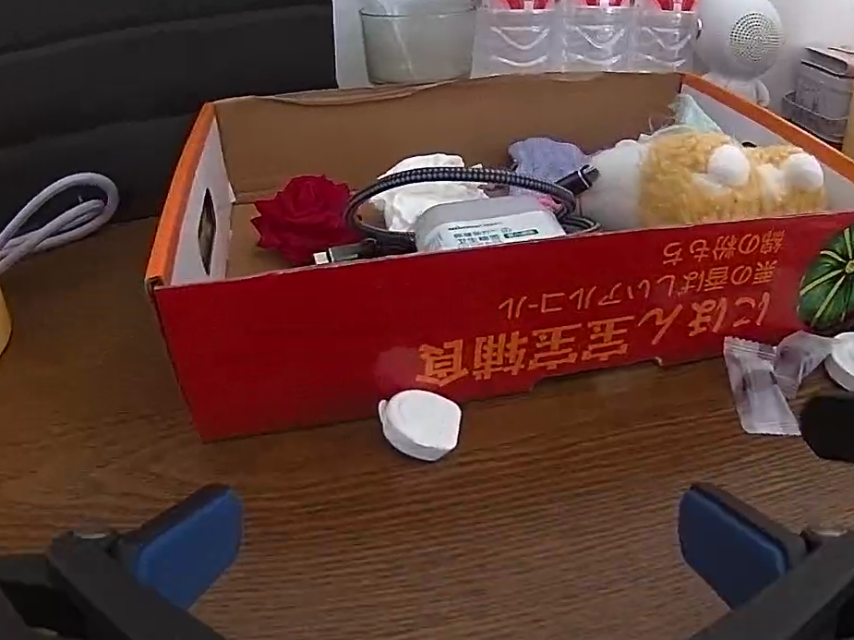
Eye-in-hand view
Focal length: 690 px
Ignore everything else; how wide is the white cap?
~2.8cm
distance camera the white cap
~24.1cm
